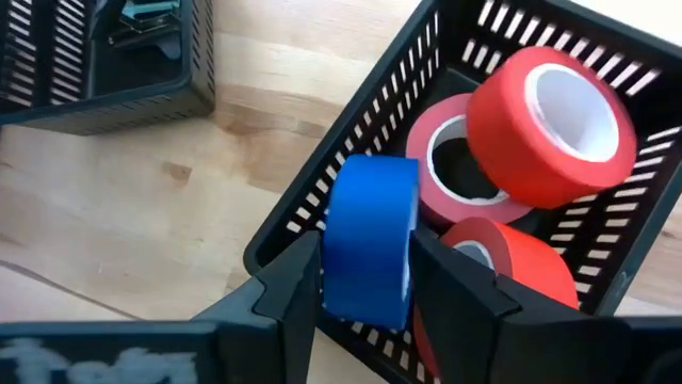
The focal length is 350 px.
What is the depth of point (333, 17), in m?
0.21
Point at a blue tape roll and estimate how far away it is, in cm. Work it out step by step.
Location: (375, 192)
Edge pixels: (361, 321), (376, 156)
Span in the image = √((376 - 361)² + (321 - 156)²) = 166 px
True span ≈ 5.3 cm
Depth = focal length × true span / span in the image = 350 × 5.3 / 166 = 11.2 cm
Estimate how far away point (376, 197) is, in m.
0.10
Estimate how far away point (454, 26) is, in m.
0.16
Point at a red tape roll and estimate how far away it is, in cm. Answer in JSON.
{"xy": [439, 127], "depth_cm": 15.8}
